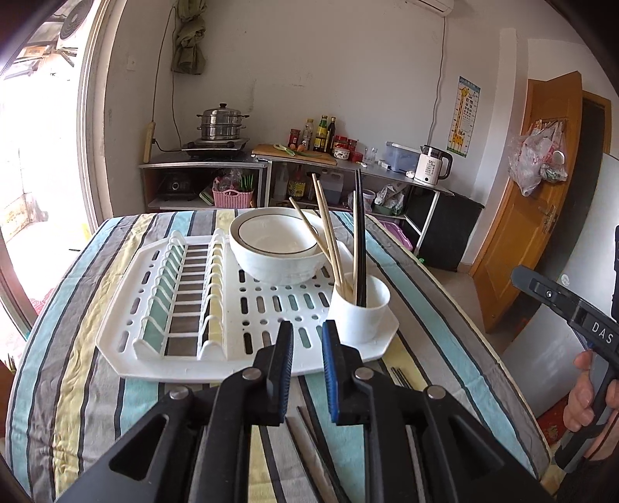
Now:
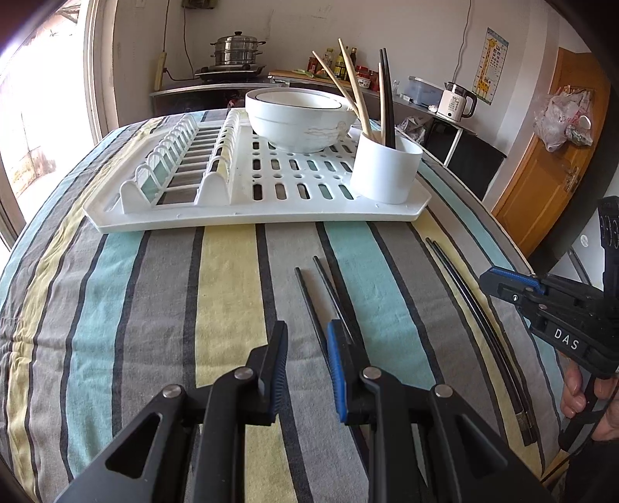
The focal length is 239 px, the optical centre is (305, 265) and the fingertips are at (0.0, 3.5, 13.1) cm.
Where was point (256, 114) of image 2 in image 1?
[241, 258]
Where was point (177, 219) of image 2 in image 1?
[186, 378]
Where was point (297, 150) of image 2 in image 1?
[279, 284]
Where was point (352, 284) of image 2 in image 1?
[329, 433]
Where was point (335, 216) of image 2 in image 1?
[314, 371]
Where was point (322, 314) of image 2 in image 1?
[304, 450]
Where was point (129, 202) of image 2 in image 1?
[141, 353]
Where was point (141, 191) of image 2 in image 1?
[149, 346]
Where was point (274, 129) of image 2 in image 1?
[257, 272]
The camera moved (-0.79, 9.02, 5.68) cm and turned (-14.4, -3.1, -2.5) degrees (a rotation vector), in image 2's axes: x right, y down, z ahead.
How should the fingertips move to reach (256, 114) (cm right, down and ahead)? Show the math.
Same point in image 1: (241, 258)
Lens distortion: too large to triangulate
Depth by eye: about 23.8 cm
Right of the camera: about -5.9 cm
Down from the camera: about -18.0 cm
Offset = (right, down, depth) - fingertips = (-5.9, -18.0, 23.8) - (0.0, 3.5, 13.1) = (-5.9, -21.5, 10.7) cm
If I closed now, would that point be between the fingertips? no
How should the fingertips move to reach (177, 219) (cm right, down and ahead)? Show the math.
Same point in image 1: (186, 378)
Lens distortion: too large to triangulate
Depth by eye: about 16.8 cm
Right of the camera: about -10.2 cm
Down from the camera: about -3.7 cm
Offset = (right, down, depth) - fingertips = (-10.2, -3.7, 16.8) - (0.0, 3.5, 13.1) = (-10.2, -7.2, 3.7) cm
If I closed now, would that point be between the fingertips? no
